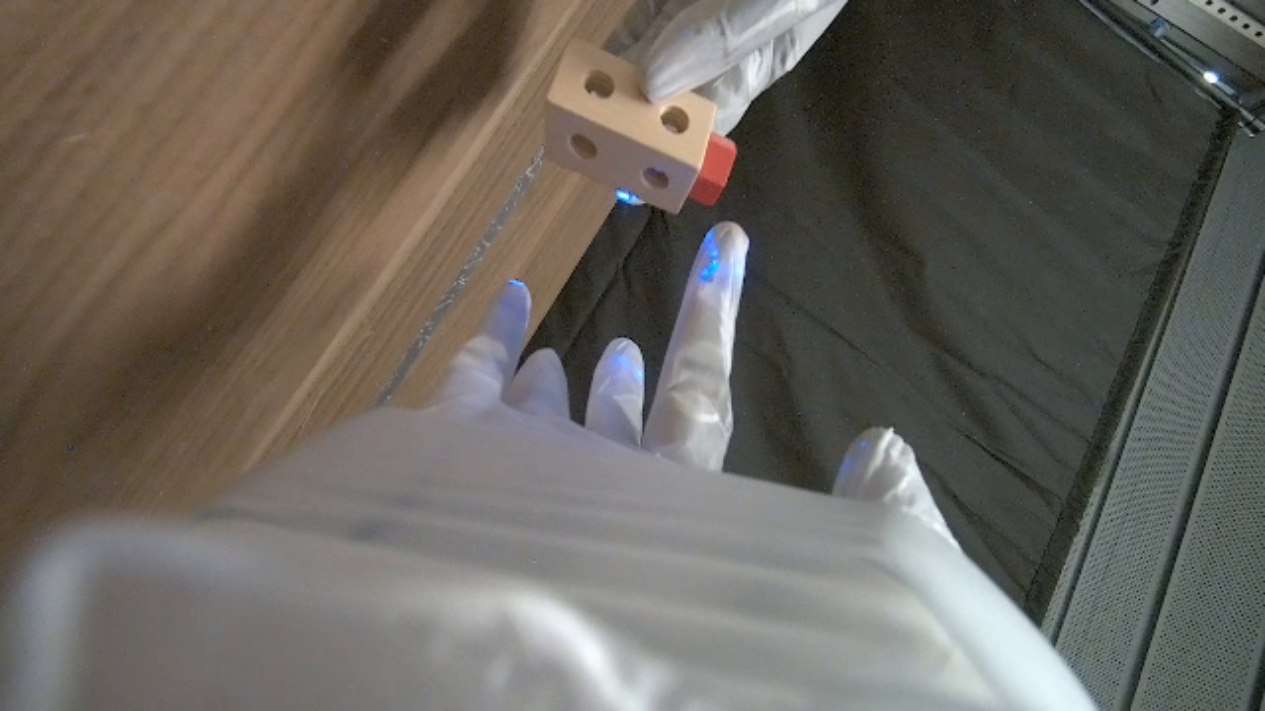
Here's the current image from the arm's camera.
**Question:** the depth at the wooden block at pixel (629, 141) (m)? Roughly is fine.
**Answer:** 0.16

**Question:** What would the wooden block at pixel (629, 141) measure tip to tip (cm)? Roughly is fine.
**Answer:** 6

